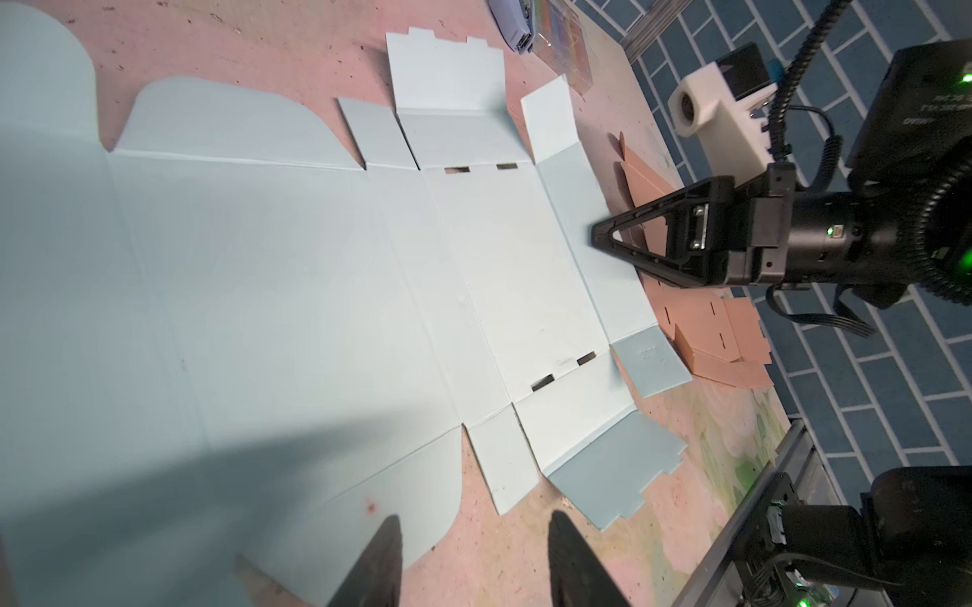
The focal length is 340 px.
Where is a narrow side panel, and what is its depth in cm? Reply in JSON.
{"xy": [605, 294], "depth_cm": 27.1}
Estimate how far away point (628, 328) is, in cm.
26.9
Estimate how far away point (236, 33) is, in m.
0.18
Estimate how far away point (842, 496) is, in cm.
53.8
